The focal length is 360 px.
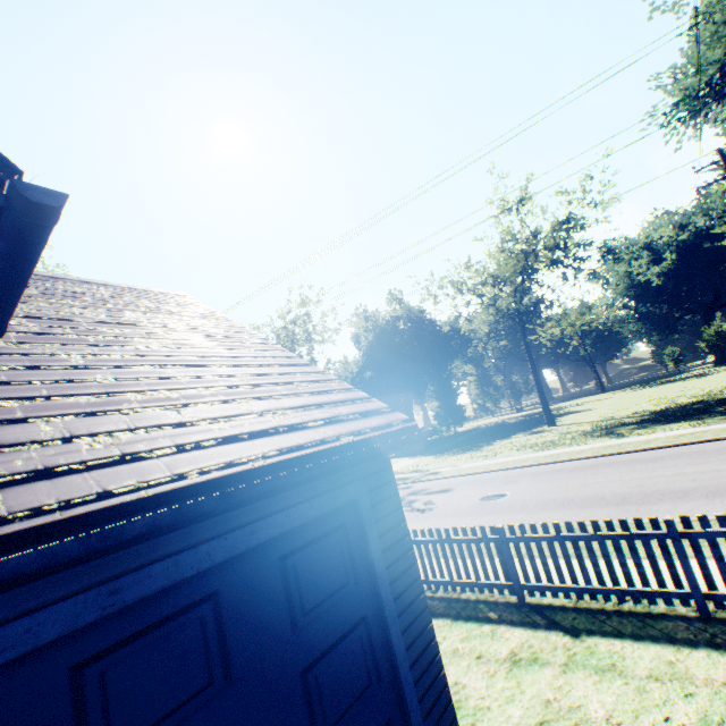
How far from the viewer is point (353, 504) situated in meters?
4.05

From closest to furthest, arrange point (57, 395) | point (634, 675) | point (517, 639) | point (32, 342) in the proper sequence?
point (57, 395) → point (32, 342) → point (634, 675) → point (517, 639)

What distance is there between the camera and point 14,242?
2.45 metres

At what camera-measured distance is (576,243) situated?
3347 centimetres

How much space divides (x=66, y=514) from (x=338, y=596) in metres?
2.52

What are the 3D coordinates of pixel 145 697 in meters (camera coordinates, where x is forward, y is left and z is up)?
(2.24, 1.34, -2.06)

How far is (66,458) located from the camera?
2406 millimetres

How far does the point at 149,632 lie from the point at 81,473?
1117mm

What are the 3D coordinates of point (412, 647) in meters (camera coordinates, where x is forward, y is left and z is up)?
(3.98, -0.54, -3.12)

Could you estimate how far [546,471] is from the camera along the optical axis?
16047mm

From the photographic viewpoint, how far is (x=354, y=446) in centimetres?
400

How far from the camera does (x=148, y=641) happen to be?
2328 millimetres

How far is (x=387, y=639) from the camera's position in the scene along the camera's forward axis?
3816 millimetres

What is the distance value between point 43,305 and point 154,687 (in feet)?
17.0

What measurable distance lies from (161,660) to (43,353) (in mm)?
3182

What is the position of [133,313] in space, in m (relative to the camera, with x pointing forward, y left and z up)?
(6.08, 3.85, 0.83)

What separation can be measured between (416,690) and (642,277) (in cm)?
7825

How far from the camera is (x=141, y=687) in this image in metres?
2.23

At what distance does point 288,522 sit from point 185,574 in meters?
0.95

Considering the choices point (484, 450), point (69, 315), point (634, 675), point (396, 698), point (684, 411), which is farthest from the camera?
point (484, 450)

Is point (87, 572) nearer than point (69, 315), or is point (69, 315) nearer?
point (87, 572)

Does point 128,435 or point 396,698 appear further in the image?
point 396,698

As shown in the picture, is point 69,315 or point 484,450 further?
point 484,450
